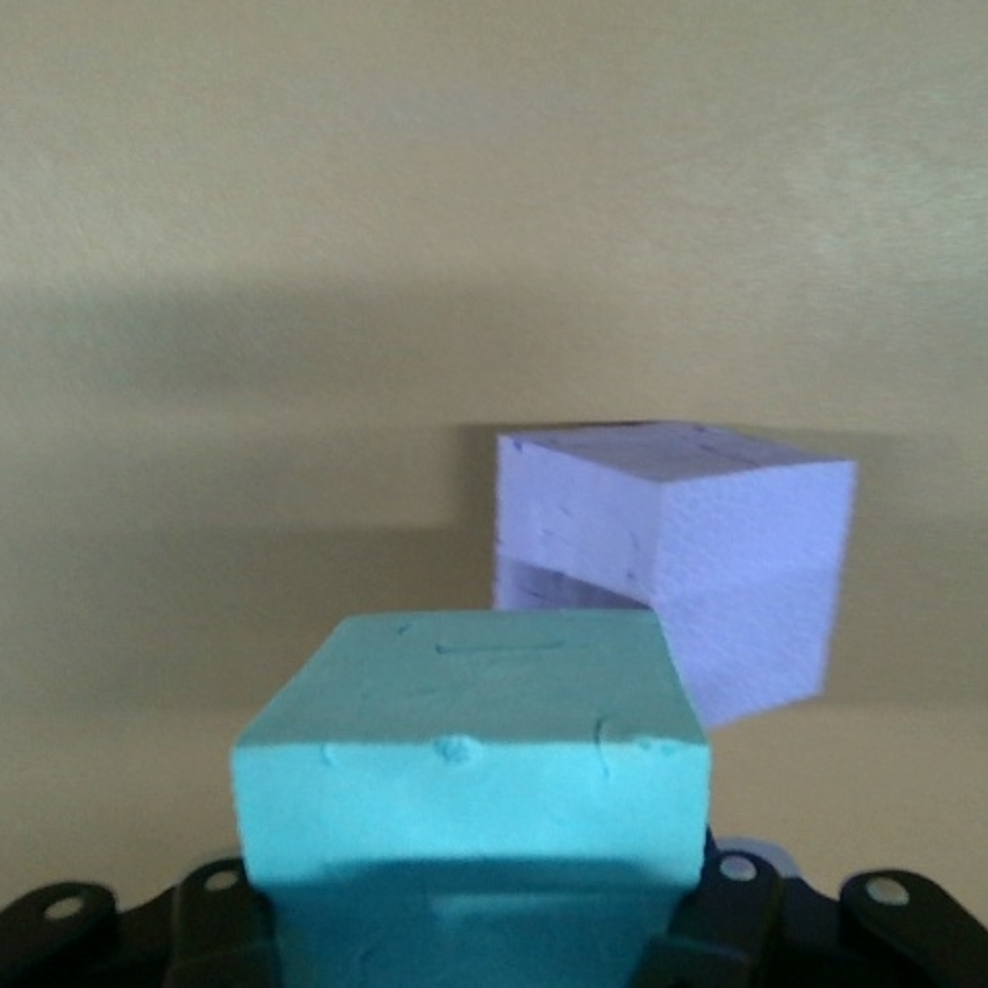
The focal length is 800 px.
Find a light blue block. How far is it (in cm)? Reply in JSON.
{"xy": [470, 772], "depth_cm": 9.9}
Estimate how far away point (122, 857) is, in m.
0.274
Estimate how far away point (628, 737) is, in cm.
10.0
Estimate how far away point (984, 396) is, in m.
0.224
